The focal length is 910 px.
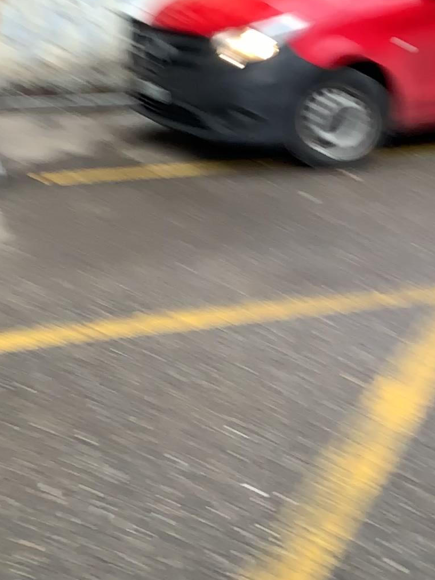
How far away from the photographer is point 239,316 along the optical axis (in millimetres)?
3336

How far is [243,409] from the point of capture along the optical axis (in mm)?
2810

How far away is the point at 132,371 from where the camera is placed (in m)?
3.00

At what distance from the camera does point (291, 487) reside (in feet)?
8.07

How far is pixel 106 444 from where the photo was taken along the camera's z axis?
8.56 feet

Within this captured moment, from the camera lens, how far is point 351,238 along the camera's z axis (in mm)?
4401

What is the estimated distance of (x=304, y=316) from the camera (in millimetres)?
3368

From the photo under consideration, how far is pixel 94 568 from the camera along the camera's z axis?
2.11 meters

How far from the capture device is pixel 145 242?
4.28 metres
